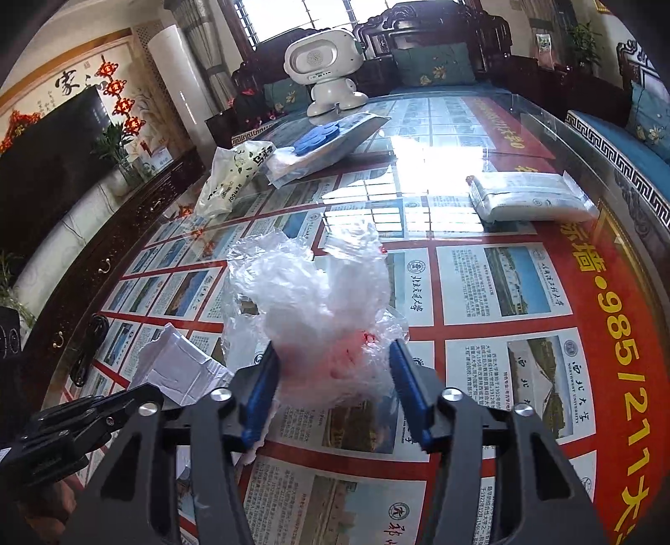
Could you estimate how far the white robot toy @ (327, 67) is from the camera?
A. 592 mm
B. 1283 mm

A

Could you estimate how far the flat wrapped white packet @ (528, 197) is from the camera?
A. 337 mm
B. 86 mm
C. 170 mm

C

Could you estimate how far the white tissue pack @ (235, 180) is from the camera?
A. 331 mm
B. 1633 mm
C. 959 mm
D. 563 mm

A

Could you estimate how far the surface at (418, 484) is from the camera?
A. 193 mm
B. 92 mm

B

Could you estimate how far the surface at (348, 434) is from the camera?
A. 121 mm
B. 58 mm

A

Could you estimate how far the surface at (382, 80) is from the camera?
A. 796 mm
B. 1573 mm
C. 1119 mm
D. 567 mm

C

